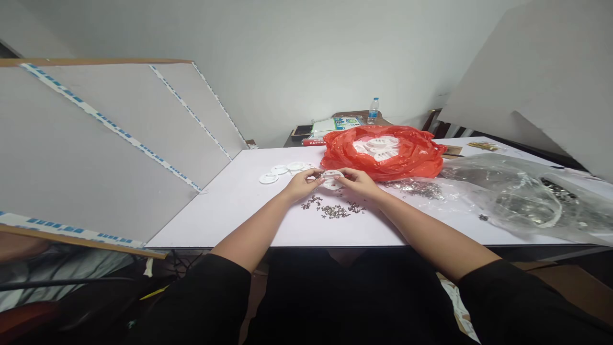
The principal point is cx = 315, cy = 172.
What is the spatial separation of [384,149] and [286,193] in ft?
1.294

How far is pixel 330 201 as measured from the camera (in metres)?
0.428

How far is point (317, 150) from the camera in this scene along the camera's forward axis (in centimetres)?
70.1

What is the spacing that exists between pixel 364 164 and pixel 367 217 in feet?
0.583

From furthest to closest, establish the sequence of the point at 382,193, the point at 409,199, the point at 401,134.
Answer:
the point at 401,134, the point at 409,199, the point at 382,193

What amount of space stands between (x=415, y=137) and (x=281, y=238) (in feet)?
2.011

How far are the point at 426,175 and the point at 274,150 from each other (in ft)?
2.057

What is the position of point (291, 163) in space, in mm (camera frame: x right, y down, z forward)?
(-96, -46, 608)

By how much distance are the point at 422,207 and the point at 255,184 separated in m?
0.508

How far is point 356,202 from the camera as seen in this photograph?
421 millimetres

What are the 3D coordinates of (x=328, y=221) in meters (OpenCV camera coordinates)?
(0.034, 0.162, 0.368)

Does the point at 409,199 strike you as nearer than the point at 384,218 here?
No

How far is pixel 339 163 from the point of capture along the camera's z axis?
0.513 metres

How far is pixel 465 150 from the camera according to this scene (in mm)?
626

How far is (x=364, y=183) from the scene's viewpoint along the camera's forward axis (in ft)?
1.143

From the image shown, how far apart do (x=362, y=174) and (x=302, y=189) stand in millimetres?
151

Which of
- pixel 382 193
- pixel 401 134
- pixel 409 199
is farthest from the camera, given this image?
pixel 401 134

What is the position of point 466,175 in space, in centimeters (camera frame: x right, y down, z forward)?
(43.2, 1.3, 42.9)

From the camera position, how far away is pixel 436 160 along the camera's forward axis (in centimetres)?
45.7

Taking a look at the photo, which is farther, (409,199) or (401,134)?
(401,134)

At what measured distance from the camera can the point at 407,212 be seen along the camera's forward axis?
0.985ft

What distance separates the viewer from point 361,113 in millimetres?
1345
